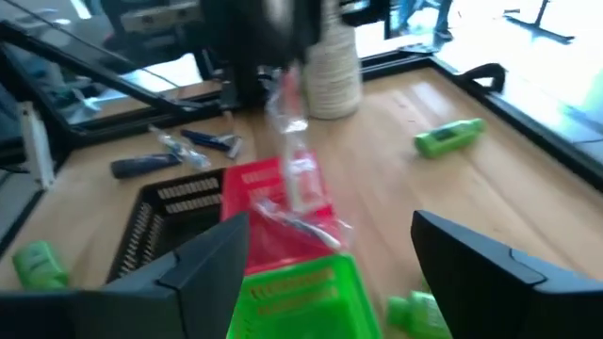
Estimate depth: the spot at pixel (237, 121). I need it in cm.
57.0 centimeters
The spot at pixel (567, 126) vs the spot at pixel (517, 55): is the first one nearer the camera? Write 1 for yes and 0 for no.
1
If I'm looking through this camera, how far away is the spot at pixel (447, 249)? I need it in cm.
8.4 centimeters
How far does the camera sit from the spot at pixel (39, 238)? I need it in cm.
41.4 centimeters
What's the depth to the spot at pixel (565, 30)? I need it in cm.
247.6 centimeters
